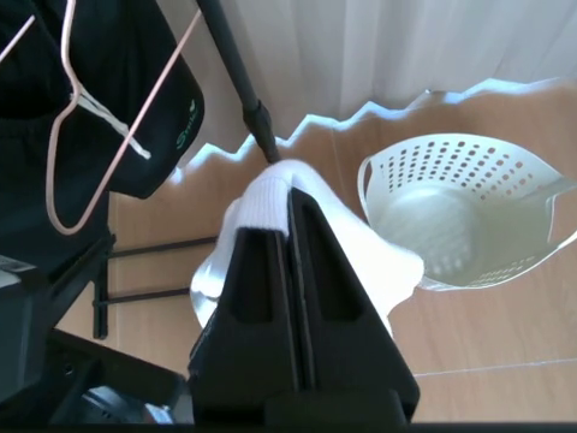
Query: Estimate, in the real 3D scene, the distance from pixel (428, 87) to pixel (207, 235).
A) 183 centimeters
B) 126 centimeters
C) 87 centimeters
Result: C) 87 centimeters
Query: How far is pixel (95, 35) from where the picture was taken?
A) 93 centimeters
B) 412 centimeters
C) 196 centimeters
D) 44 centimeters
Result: D) 44 centimeters
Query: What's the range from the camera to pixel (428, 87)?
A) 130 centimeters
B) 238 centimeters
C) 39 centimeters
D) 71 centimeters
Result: A) 130 centimeters
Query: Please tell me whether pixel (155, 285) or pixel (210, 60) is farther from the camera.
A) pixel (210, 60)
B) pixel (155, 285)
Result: B) pixel (155, 285)
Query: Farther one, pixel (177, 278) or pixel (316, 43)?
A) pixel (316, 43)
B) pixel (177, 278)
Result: B) pixel (177, 278)
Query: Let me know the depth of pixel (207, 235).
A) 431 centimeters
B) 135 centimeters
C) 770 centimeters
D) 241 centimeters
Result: B) 135 centimeters
